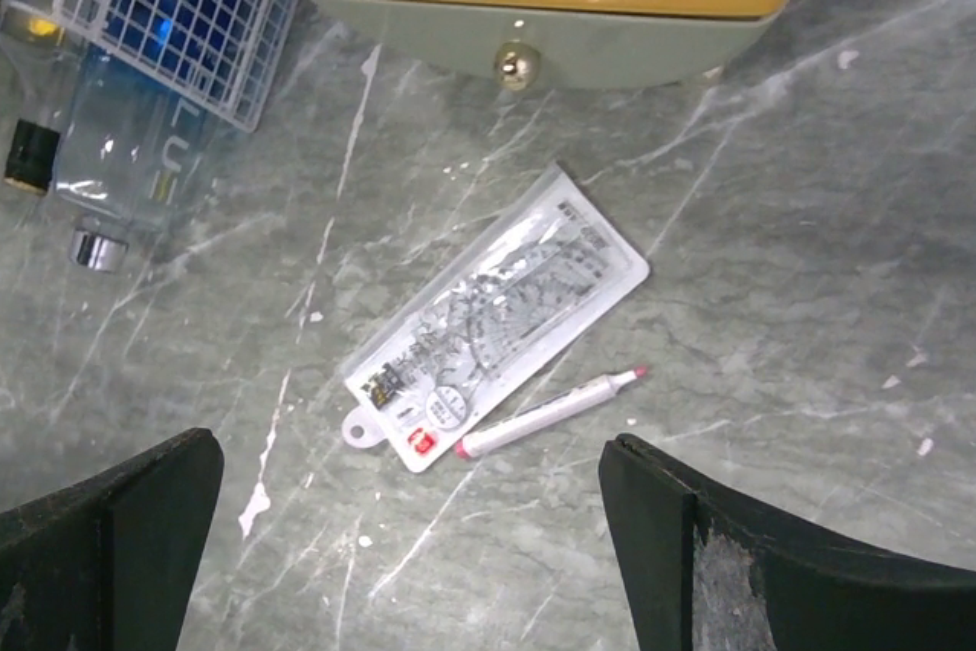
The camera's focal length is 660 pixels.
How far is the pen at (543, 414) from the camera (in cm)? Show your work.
Physical span ≈ 11.0 cm
Opposite edges: (457, 452), (645, 370)
Span in the image = √((645 − 457)² + (452 − 370)²) = 205 px
Depth = focal length × physical span / span in the image = 660 × 11.0 / 205 = 35.4 cm
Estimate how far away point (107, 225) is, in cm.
42.9
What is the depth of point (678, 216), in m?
0.343
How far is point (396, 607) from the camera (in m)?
0.389
